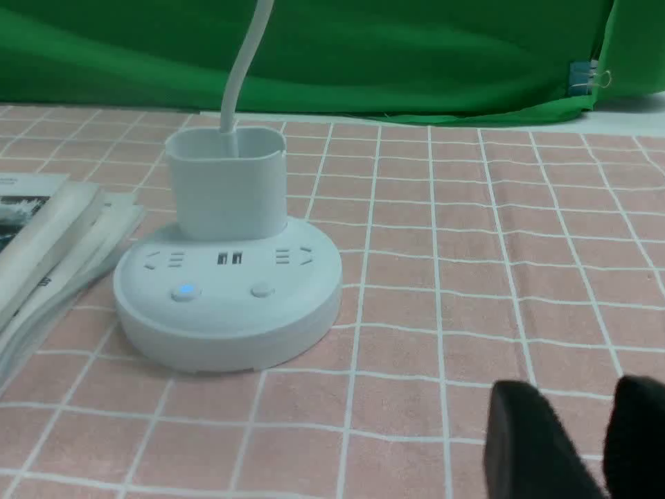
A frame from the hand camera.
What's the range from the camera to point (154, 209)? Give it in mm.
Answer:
479
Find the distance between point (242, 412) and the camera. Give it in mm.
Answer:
312
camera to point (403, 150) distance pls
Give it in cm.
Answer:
56.9
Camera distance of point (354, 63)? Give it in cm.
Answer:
62.6
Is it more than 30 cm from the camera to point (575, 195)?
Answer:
Yep.
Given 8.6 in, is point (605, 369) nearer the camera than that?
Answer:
Nope.
